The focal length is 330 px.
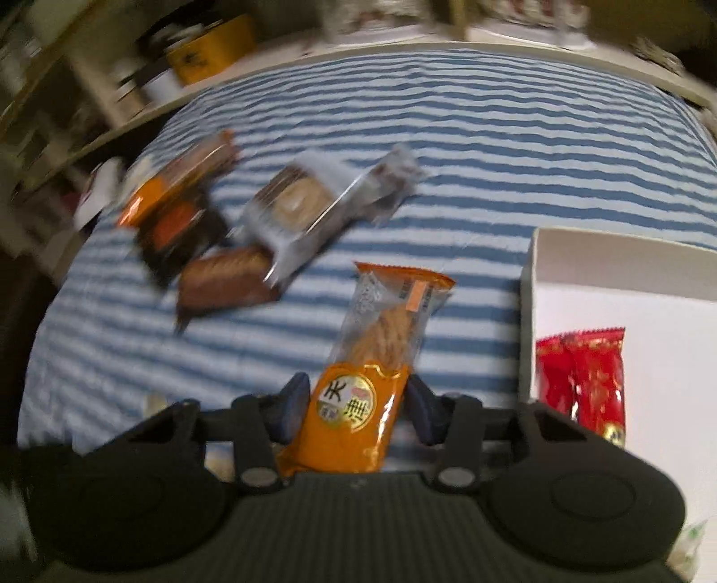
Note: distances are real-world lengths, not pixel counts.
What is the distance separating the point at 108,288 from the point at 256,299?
17.6 centimetres

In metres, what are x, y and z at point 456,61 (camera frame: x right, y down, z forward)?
(0.120, -0.294, 0.309)

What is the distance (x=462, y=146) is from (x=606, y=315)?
174 mm

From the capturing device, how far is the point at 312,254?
0.726 ft

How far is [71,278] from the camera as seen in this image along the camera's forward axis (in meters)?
0.278

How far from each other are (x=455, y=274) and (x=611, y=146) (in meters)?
0.215

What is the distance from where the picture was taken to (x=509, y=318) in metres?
0.189

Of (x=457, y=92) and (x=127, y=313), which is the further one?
(x=457, y=92)

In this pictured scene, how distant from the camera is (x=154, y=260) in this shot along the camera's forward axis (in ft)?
0.728

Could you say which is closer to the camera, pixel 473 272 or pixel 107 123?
pixel 473 272

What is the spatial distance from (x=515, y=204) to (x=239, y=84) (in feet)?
1.383

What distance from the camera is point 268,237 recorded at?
0.207m

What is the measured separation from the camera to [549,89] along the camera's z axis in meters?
0.262

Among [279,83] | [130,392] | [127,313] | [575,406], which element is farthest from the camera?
[279,83]

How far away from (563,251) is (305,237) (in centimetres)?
15.8

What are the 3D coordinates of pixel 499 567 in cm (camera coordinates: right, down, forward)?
(2.1, 3.8, 3.4)

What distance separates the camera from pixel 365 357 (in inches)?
5.42

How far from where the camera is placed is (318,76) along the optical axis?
34.3 cm

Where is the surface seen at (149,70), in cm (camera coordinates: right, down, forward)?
(-42.1, -47.9, 45.1)

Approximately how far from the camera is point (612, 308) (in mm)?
172

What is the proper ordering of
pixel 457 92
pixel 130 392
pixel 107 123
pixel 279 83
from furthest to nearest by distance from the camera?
pixel 107 123, pixel 279 83, pixel 457 92, pixel 130 392

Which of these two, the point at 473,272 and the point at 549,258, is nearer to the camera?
the point at 549,258

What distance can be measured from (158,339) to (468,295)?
222 millimetres
